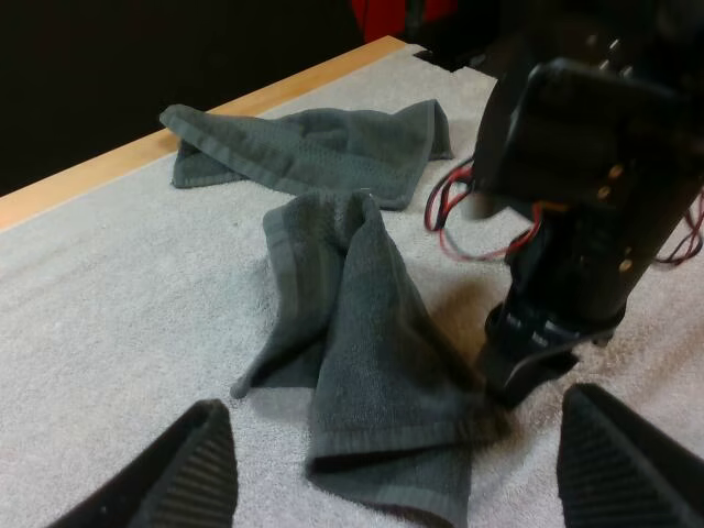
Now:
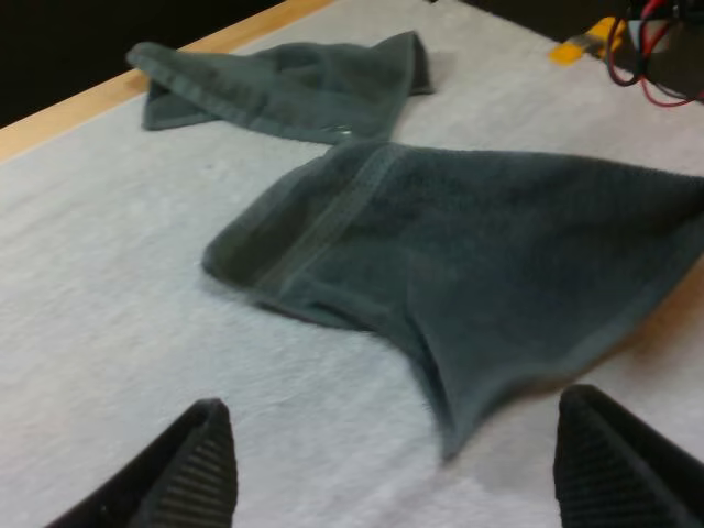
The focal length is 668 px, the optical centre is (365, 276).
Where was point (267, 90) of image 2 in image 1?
[293, 152]
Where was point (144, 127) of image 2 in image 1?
[174, 184]
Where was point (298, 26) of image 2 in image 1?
[323, 92]
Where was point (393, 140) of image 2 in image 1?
[413, 202]
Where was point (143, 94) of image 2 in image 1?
[174, 153]
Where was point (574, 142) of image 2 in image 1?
hidden
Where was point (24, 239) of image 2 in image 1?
[55, 290]
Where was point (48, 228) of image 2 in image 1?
[79, 280]
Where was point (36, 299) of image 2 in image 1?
[65, 350]
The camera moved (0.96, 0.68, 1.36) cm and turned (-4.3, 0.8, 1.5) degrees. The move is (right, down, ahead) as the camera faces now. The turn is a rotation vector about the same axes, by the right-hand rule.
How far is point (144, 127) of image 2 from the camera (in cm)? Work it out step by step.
Same point in image 1: (174, 184)
Lens distortion: small
With the camera's turn undone = (174, 184) rotated by (4.3, -0.8, -1.5) degrees = (158, 137)
Disparity in x = 158 - 144 = 14 px
Pixels from centre = 158 - 365 = -207 px
Depth = (focal length * move right - pixels from centre * move ahead) / disparity = (668 * 0.96 - (-207) * 1.36) / 14 = (641.28 - (-281.52)) / 14 = 922.8 / 14 = 65.9 cm
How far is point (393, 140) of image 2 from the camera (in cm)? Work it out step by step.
Same point in image 1: (413, 202)
Lens distortion: small
With the camera's turn undone = (413, 202) rotated by (4.3, -0.8, -1.5) degrees = (401, 150)
Disparity in y = 150 - 140 = 10 px
Pixels from centre = 150 - 276 = -126 px
Depth = (focal length * move down - pixels from centre * move ahead) / disparity = (668 * 0.68 - (-126) * 1.36) / 10 = (454.24 - (-171.36)) / 10 = 625.6 / 10 = 62.6 cm
